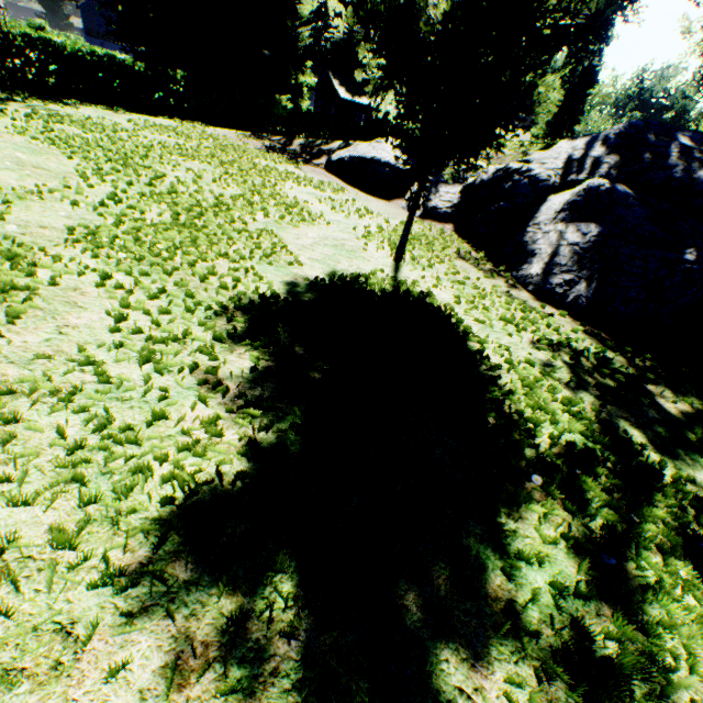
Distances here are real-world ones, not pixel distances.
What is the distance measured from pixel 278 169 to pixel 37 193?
6298 mm

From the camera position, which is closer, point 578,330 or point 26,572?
point 26,572

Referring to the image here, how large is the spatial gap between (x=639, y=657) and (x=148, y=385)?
3.02 meters

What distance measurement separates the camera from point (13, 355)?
2320 mm

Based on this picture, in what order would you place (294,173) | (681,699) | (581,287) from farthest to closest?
(294,173), (581,287), (681,699)

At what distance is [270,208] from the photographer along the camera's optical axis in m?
6.71

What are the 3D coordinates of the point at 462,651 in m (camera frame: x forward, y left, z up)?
(1.58, -0.50, -1.35)

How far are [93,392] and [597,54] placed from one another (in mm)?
48154

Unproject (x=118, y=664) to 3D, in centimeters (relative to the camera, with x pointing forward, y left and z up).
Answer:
(126, 84, -112)

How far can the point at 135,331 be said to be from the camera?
2826mm

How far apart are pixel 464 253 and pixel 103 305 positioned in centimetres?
632

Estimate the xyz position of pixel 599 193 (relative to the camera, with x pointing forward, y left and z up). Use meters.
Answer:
(5.96, -4.20, 2.67)

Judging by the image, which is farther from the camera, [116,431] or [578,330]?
[578,330]

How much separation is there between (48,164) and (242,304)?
5.05 meters

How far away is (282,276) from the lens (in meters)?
4.37

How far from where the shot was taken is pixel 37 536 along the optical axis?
1.51 meters

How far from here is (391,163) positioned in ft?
33.2

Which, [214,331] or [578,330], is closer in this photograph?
[214,331]

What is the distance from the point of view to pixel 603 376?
4.04 m

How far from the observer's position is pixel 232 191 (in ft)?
23.1

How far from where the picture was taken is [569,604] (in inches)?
73.3

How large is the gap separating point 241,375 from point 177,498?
3.52 ft

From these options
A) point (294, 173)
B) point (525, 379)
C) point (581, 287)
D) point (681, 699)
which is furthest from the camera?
point (294, 173)
